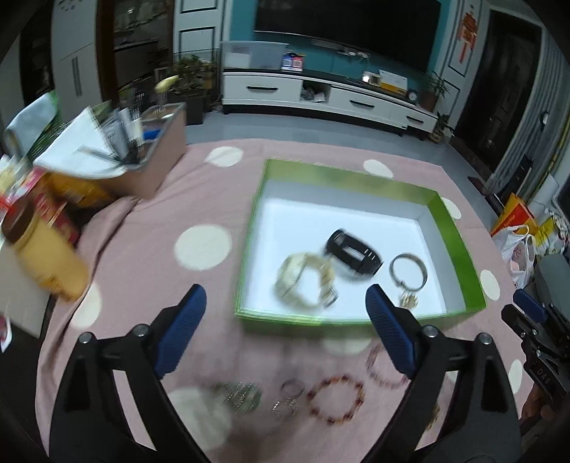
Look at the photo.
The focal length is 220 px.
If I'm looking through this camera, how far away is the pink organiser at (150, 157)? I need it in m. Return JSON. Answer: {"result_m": 0.270}
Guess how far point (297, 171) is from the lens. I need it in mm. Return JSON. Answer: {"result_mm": 289}
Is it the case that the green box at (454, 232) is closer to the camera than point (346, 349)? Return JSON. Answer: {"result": false}
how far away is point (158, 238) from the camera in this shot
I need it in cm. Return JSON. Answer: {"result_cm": 25.8}
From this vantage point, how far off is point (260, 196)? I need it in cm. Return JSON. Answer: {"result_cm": 24.4}
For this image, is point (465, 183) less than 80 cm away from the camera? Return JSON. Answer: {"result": false}
